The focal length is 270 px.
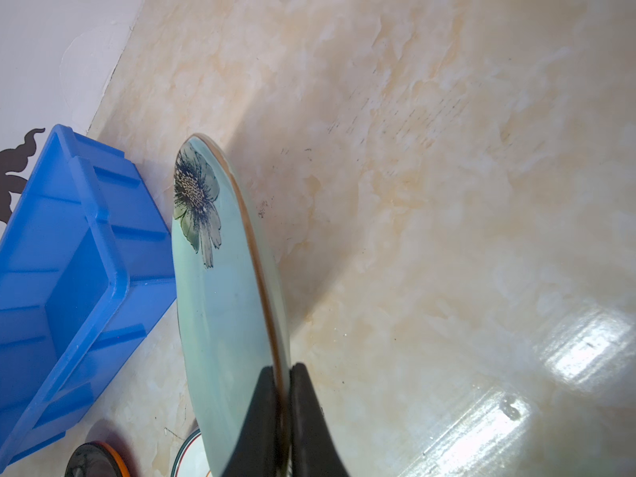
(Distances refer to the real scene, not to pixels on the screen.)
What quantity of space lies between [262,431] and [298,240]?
0.19m

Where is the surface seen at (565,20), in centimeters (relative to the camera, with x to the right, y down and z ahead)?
(15.8, -13.2, 18.9)

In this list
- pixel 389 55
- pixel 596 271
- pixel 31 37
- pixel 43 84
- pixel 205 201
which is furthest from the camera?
pixel 43 84

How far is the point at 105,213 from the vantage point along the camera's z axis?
0.779ft

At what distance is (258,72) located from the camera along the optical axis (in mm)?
287

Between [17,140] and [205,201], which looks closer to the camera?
[205,201]

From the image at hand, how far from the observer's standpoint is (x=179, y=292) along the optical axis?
0.637 feet

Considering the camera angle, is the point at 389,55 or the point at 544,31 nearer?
the point at 544,31

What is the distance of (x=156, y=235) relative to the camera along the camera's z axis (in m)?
0.29

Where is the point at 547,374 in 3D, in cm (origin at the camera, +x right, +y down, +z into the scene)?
(13.6, 7.6, 18.3)

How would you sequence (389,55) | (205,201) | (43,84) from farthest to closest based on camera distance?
(43,84)
(389,55)
(205,201)

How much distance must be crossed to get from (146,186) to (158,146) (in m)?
0.06

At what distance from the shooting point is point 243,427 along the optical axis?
67 mm

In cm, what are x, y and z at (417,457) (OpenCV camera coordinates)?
(6.9, 14.5, 20.7)

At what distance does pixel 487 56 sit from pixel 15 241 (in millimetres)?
589

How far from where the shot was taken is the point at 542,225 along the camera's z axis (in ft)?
0.62

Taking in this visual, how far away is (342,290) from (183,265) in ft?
0.43

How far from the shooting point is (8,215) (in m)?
0.46

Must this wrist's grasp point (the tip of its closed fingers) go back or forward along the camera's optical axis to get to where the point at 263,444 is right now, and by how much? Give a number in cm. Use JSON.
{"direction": "back", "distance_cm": 3.3}

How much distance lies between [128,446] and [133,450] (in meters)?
0.01

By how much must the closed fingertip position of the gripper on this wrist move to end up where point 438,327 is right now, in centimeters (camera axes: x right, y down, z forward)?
(9.8, 1.2, 11.1)

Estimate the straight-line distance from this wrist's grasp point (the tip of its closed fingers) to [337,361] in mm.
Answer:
149

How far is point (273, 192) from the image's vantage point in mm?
269

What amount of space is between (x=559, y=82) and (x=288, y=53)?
22.1 cm

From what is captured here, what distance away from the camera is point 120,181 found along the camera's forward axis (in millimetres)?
314

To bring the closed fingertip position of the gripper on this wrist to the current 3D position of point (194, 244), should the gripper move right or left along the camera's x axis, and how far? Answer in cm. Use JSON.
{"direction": "left", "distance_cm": 7.0}
